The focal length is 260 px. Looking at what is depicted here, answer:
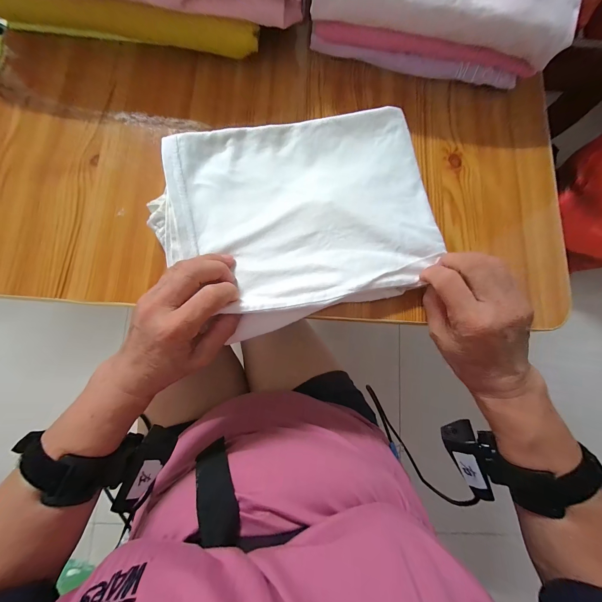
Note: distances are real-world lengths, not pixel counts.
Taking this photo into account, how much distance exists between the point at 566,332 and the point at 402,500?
1.195 m

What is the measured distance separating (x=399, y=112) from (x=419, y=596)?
0.398 m

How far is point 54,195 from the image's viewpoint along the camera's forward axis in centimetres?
25.8

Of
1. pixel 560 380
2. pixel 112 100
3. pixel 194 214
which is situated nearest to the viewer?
pixel 194 214

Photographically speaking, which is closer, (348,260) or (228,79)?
(348,260)

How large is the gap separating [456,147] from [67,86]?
429mm

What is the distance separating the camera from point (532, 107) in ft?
0.964

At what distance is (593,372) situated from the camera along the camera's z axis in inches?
36.04

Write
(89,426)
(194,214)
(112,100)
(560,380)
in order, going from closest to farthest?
(89,426), (194,214), (112,100), (560,380)

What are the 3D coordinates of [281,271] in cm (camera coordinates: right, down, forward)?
(-1.9, -2.7, 24.5)

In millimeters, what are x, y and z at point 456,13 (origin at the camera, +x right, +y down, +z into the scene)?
(143, -265, 240)

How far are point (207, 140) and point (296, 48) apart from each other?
166mm

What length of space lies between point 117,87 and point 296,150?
0.209 metres

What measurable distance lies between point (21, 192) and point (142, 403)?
238mm

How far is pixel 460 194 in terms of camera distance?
0.922 feet

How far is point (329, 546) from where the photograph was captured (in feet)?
0.604

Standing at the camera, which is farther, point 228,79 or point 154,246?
point 228,79

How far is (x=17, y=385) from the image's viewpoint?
1244mm

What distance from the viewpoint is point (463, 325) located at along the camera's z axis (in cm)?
19.6

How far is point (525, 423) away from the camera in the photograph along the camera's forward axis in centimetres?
20.5

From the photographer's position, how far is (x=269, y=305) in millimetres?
226

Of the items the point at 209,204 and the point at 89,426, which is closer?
the point at 89,426

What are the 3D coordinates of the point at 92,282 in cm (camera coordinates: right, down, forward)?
(-19.4, -1.7, 24.3)
